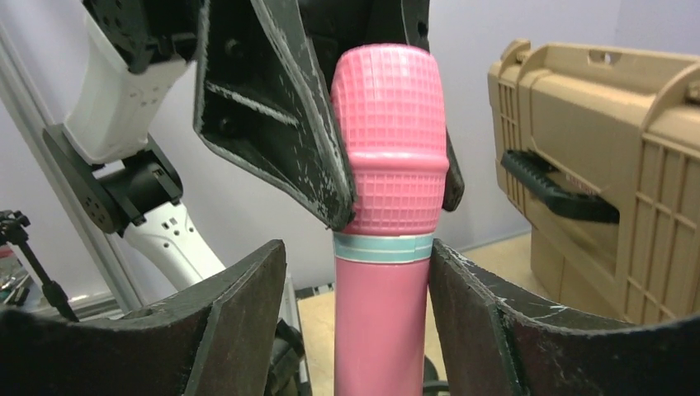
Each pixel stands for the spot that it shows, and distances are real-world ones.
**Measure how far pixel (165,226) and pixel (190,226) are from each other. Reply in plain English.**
~2.7 centimeters

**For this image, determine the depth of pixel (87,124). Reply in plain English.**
About 34.3 centimeters.

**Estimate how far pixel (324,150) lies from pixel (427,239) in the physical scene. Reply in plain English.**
Estimated: 4.5 centimeters.

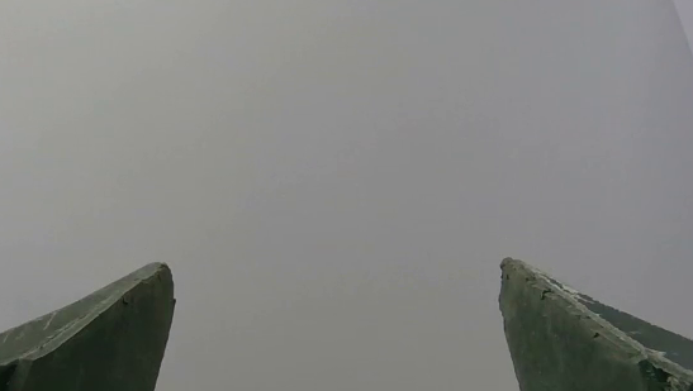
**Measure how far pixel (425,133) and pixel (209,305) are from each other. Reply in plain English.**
~34.4 centimeters

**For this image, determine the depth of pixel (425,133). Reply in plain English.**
About 63.9 centimeters.

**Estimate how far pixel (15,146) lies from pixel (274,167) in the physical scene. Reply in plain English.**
Estimated: 36.6 centimeters.

